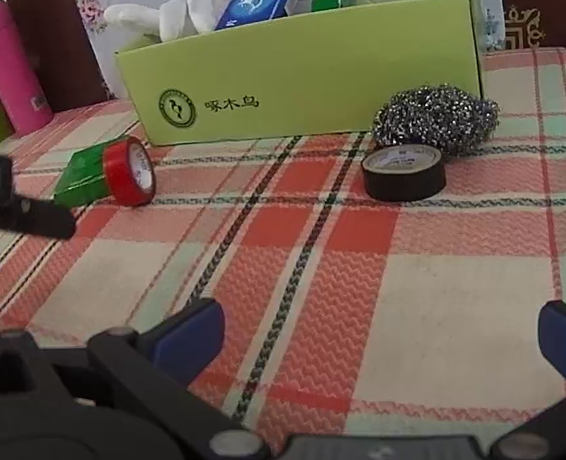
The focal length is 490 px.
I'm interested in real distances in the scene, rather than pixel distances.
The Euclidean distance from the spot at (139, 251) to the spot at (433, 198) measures 0.177 metres.
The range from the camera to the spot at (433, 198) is 0.257 metres.
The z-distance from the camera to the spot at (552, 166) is 0.247 metres.
